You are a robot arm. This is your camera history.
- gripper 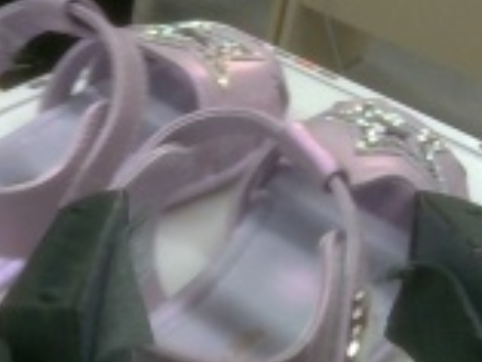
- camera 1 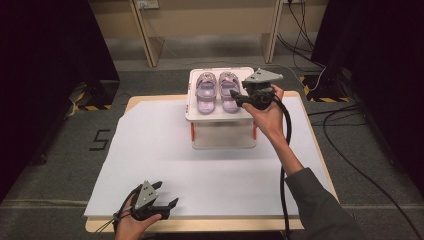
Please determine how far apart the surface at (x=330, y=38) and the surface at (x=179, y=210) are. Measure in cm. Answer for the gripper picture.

Somewhere around 173.8 cm.

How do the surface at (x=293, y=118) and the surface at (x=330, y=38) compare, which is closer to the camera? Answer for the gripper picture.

The surface at (x=293, y=118) sits closer.

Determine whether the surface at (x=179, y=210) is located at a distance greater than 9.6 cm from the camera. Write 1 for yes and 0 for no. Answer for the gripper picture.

1

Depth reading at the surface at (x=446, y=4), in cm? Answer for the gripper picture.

148.5 cm from the camera.

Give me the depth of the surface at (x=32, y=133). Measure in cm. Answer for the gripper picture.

It's about 22.6 cm away.

